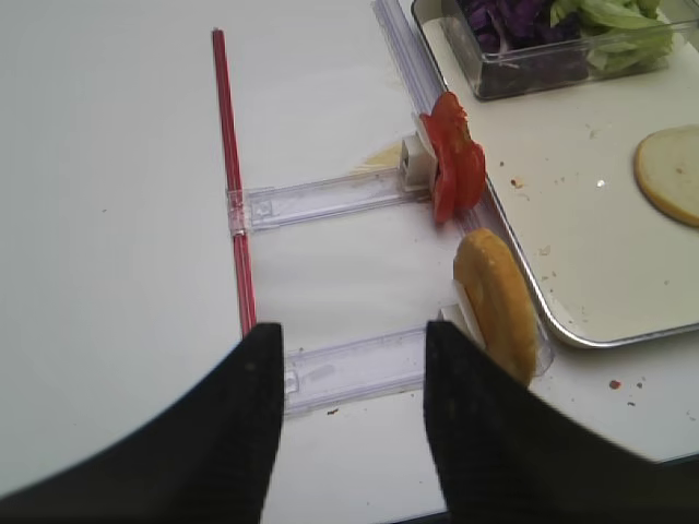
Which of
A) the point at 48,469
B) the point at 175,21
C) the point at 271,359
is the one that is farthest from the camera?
the point at 175,21

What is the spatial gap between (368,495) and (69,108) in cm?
40.5

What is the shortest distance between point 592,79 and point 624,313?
8.60 inches

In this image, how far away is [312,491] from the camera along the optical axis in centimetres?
30.2

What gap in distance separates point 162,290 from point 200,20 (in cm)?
30.3

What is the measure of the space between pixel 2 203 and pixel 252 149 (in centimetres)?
19.7

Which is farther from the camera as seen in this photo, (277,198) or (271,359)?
(277,198)

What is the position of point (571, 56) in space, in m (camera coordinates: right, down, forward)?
(0.179, -0.146, 0.436)

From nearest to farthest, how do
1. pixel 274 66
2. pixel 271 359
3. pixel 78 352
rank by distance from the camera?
pixel 271 359 → pixel 78 352 → pixel 274 66

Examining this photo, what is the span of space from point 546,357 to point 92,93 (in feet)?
1.43

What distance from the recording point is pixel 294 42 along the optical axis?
51.4 centimetres

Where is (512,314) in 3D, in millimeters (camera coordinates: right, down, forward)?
(77, 37, 254)

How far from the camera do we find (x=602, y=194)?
15.71 inches

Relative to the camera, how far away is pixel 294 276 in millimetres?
374

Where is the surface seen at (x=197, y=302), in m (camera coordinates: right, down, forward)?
(-0.105, 0.045, 0.367)

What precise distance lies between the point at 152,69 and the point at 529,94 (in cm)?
34.1

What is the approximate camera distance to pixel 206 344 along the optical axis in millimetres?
350

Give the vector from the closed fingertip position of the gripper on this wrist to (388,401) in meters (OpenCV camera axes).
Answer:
(0.022, 0.072, 0.205)

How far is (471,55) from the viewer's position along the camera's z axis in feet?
1.49

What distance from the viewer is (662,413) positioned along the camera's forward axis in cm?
31.7

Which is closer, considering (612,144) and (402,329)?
(402,329)

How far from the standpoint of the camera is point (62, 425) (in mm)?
327

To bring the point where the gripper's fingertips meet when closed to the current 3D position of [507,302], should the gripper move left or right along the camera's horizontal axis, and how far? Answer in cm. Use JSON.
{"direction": "right", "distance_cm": 7.4}

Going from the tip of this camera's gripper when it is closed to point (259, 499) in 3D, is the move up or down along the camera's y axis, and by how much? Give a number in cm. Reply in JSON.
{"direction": "down", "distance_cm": 1.9}

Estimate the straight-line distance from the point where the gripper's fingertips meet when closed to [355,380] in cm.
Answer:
22.1

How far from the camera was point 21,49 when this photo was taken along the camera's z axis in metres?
0.52

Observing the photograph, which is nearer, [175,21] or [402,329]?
[402,329]
